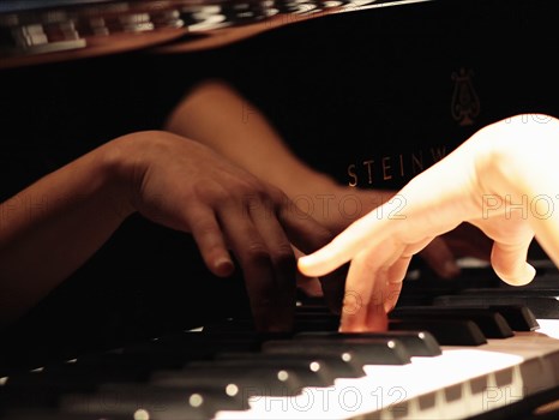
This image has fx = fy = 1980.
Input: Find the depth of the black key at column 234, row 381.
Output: 100.6 centimeters
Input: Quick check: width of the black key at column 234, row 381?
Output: 1.1 centimeters
